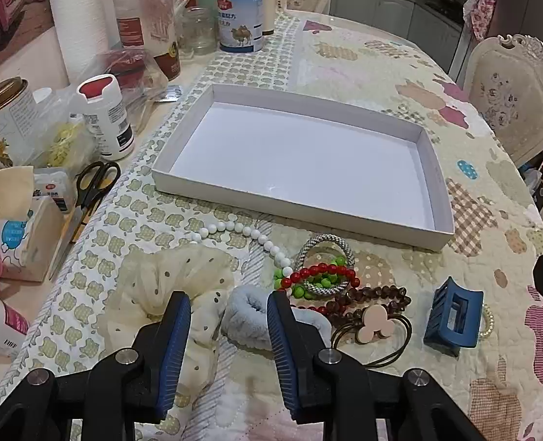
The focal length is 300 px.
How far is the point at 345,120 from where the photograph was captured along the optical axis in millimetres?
431

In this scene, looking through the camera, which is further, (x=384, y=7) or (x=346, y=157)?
(x=384, y=7)

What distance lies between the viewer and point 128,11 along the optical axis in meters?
0.369

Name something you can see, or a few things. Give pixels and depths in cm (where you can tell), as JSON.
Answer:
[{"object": "cream dotted scrunchie", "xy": [177, 281], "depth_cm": 22.0}, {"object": "white bead string", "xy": [253, 235]}, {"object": "empty white tray", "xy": [436, 188], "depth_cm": 34.5}, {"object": "tissue box", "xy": [10, 232], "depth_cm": 21.9}, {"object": "light blue scrunchie", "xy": [248, 317], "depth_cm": 20.5}, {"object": "pink mouse hair tie", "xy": [376, 322]}]

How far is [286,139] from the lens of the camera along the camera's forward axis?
15.65 inches

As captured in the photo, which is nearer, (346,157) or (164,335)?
(164,335)

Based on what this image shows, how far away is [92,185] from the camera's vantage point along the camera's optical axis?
31.5 cm

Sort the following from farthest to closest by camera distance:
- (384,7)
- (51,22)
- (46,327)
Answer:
(384,7) > (51,22) > (46,327)

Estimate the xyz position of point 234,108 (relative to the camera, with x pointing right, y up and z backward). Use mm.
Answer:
(-53, 173, -436)

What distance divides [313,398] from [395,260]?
0.848ft

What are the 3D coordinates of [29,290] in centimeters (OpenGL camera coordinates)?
(-25.3, -7.5, -23.4)

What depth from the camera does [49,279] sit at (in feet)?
0.793

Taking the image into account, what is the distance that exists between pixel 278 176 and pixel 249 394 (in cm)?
24.0

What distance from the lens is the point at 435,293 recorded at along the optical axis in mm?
277

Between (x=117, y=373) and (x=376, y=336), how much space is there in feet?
0.774

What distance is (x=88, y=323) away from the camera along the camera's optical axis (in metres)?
0.223

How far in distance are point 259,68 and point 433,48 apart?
2.732 m

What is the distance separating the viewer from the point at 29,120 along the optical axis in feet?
0.819
